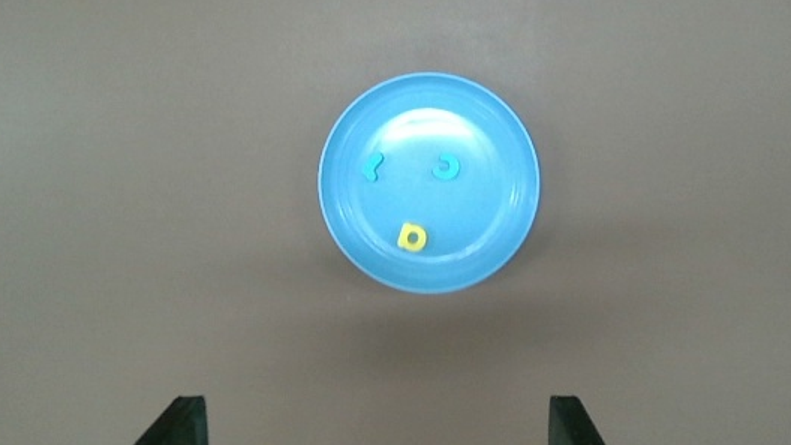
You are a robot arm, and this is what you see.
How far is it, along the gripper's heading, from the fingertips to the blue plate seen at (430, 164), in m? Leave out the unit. 0.376
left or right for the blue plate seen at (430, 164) right
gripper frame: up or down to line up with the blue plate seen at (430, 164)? up
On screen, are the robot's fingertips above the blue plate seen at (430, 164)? no
